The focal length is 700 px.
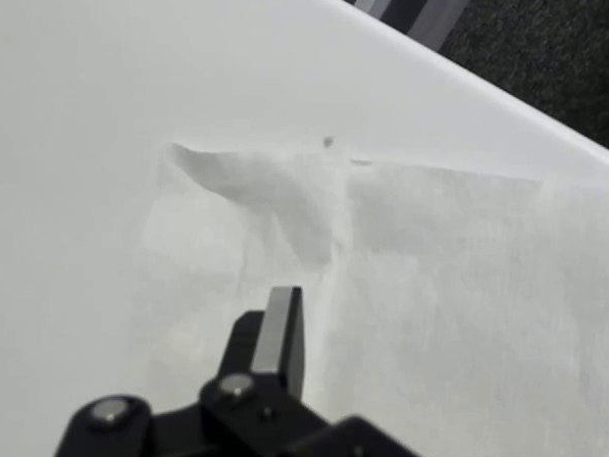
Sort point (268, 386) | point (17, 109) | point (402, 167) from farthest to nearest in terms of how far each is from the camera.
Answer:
point (17, 109) > point (402, 167) > point (268, 386)

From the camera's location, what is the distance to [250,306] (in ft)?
0.720

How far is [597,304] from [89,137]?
7.23 inches

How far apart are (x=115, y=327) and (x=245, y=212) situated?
0.063m

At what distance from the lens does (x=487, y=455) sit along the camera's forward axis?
0.181 metres

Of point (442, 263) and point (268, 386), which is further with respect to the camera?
point (442, 263)

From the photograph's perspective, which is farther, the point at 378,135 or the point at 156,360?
the point at 156,360

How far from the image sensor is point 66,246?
0.853 feet

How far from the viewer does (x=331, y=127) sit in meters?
0.214

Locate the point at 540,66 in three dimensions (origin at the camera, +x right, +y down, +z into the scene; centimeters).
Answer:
(36.8, -25.2, 106.5)

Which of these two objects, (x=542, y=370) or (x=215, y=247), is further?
(x=215, y=247)

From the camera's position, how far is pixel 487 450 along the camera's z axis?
0.595 ft

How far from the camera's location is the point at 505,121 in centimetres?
18.8

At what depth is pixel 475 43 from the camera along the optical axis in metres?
1.119

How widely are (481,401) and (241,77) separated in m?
0.127

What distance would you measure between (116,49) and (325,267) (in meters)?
0.118

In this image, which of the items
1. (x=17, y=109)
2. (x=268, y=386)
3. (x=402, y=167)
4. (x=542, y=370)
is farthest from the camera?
(x=17, y=109)

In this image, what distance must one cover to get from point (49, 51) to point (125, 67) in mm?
40

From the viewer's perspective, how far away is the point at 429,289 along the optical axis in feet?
0.634

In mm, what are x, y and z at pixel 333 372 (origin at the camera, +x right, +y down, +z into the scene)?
(9, 42, 204)

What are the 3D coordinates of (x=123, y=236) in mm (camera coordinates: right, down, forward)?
(-62, 3, 248)

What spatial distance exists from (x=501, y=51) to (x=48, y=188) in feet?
3.161

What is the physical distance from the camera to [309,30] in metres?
0.221
